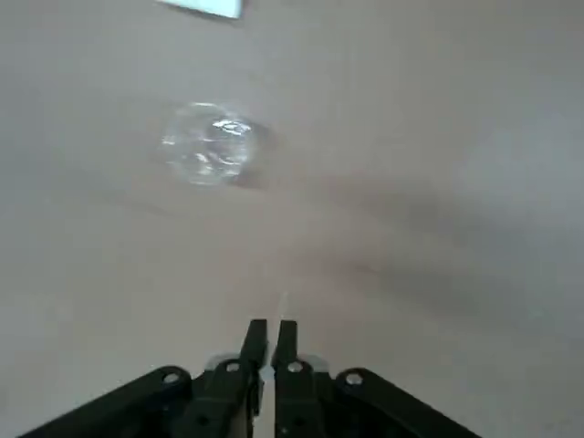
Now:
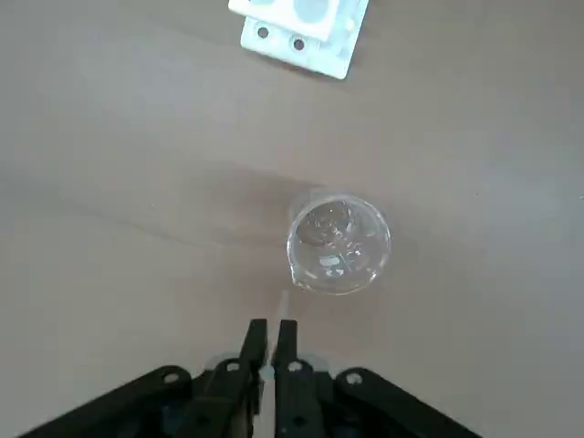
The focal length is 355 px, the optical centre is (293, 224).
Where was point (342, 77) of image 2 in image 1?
[234, 15]
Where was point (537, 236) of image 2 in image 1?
[430, 151]
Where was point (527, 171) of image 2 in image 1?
[414, 89]
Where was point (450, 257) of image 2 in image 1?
[349, 172]
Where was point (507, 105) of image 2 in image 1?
[388, 29]
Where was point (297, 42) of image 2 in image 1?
out of view
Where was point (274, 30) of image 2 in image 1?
out of view
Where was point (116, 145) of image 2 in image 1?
[70, 88]
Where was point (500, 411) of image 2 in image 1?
[412, 316]
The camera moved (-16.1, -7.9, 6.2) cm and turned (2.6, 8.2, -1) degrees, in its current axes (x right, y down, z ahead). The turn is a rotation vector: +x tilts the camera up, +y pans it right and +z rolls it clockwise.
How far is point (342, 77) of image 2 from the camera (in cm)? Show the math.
Match in image 1: (234, 15)
Lens distortion: small
With the camera's turn undone = (234, 15) rotated by (-2.6, -8.2, 1) degrees = (186, 28)
Parallax in x = 186 - 342 = -156 px
Pixels from centre = 186 - 293 = -107 px
Depth = (focal length · move right - pixels from centre · move ahead) / parallax = (355 · (-16.1) - (-107) · 6.2) / (-156) = (-5715.5 - (-663.4)) / (-156) = -5052.1 / (-156) = 32.4 cm
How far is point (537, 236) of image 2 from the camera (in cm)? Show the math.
Match in image 1: (430, 151)
Lens distortion: small
With the camera's turn undone = (430, 151) rotated by (-2.6, -8.2, 1) degrees = (375, 172)
Parallax in x = 375 - 537 = -162 px
Pixels from centre = 375 - 293 = 82 px
Depth = (focal length · move right - pixels from centre · move ahead) / parallax = (355 · (-16.1) - 82 · 6.2) / (-162) = (-5715.5 - 508.4) / (-162) = -6223.9 / (-162) = 38.4 cm
